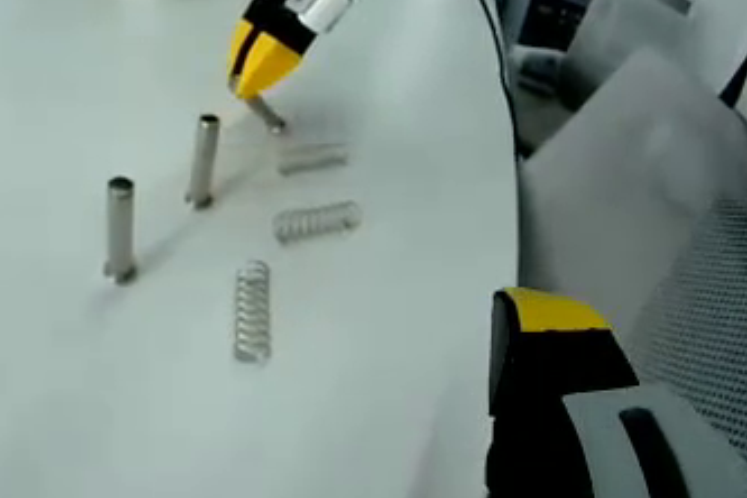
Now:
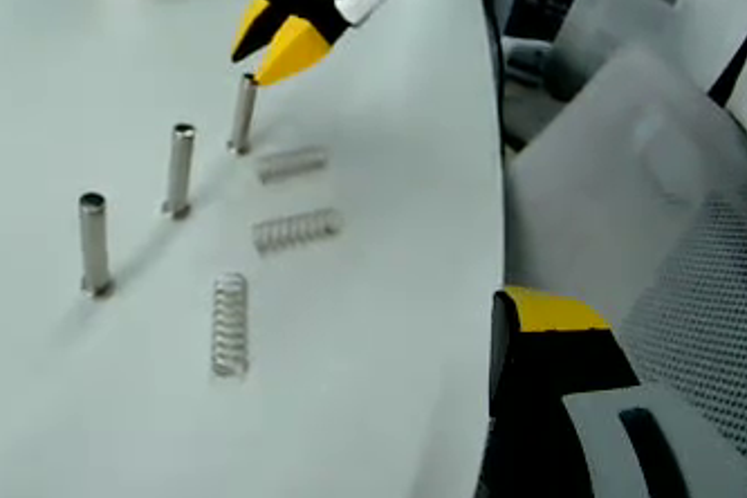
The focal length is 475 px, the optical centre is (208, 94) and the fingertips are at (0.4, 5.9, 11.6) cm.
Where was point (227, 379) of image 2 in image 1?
[248, 365]
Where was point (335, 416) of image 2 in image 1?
[352, 403]
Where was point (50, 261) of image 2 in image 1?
[71, 249]
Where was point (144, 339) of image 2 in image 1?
[166, 325]
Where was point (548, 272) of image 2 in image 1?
[560, 269]
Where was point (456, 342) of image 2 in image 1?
[469, 333]
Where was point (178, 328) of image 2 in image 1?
[200, 315]
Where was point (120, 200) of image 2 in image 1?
[148, 186]
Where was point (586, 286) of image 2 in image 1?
[595, 284]
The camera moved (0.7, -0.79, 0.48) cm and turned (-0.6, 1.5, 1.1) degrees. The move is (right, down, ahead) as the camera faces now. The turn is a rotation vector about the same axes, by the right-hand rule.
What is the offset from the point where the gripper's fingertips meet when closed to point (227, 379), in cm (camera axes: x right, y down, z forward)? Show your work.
Match in image 1: (248, 365)
Lens distortion: too large to triangulate
Estimated depth ≈ 18.1 cm
Right of the camera ≈ 0.8 cm
Down from the camera ≈ 12.5 cm
Offset = (right, down, depth) − fingertips = (0.8, 12.5, 18.1) − (0.4, 5.9, 11.6) = (0.4, 6.6, 6.5) cm
Between the fingers? no
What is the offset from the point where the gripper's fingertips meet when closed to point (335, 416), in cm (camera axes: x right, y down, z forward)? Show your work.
Match in image 1: (352, 403)
Lens distortion: too large to triangulate
Estimated depth ≈ 16.6 cm
Right of the camera ≈ 5.5 cm
Down from the camera ≈ 14.0 cm
Offset = (right, down, depth) − fingertips = (5.5, 14.0, 16.6) − (0.4, 5.9, 11.6) = (5.1, 8.1, 5.0) cm
Between the fingers? no
